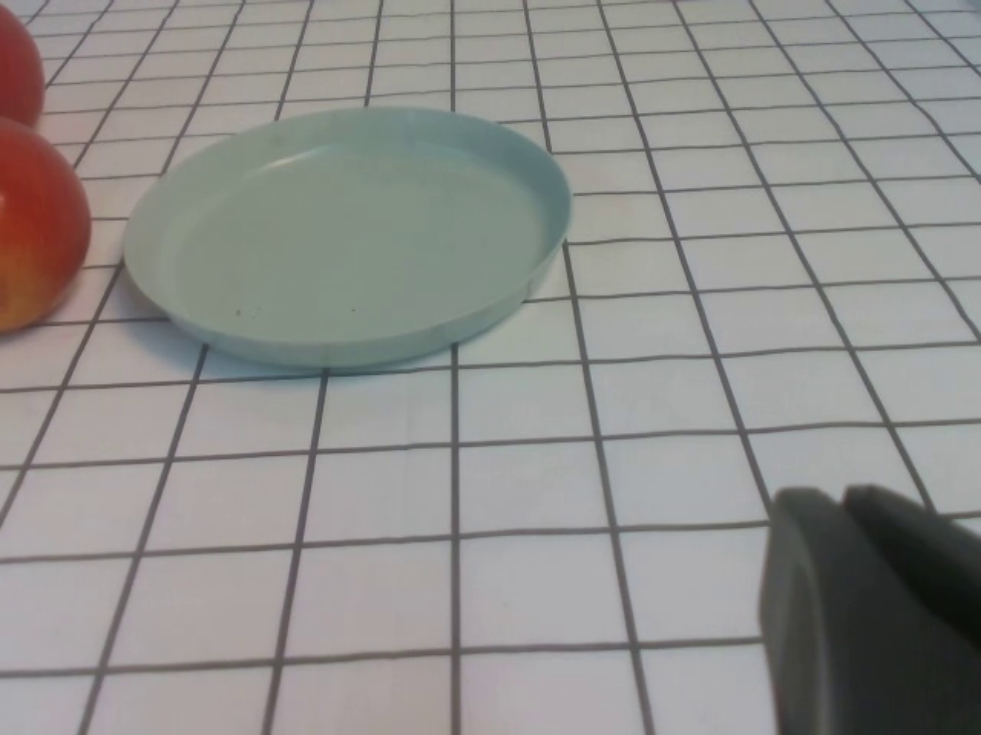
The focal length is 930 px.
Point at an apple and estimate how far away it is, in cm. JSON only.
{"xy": [46, 228], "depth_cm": 35.8}
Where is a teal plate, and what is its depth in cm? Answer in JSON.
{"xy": [345, 238], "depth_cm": 42.5}
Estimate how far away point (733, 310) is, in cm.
38.4
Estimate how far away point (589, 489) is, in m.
0.313
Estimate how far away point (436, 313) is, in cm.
38.2
